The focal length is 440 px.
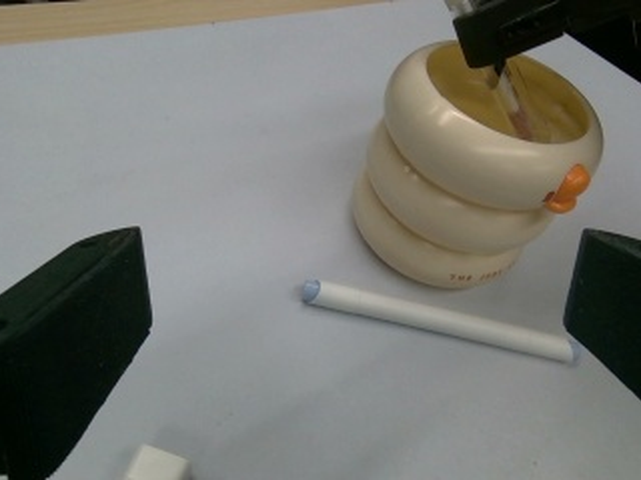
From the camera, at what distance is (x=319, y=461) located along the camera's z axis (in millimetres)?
176

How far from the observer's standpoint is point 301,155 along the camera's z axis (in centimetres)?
29.0

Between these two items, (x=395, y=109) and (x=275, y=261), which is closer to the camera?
(x=395, y=109)

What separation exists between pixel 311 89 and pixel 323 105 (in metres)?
0.02

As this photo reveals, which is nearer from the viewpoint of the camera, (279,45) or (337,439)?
(337,439)

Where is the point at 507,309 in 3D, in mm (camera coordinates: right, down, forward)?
(105, 39, 242)

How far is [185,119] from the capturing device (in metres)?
0.29

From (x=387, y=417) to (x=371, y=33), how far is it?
35.9cm

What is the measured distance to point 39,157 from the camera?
24.8cm

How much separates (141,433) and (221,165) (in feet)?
0.52

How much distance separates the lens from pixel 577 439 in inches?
7.93

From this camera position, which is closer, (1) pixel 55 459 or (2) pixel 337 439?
(1) pixel 55 459

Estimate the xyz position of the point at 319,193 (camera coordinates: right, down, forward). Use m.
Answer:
(-0.001, -0.029, 0.271)

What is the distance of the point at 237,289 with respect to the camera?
21.9cm

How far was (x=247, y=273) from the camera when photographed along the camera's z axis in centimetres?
22.5

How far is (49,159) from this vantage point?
248 mm

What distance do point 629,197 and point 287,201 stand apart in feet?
0.88
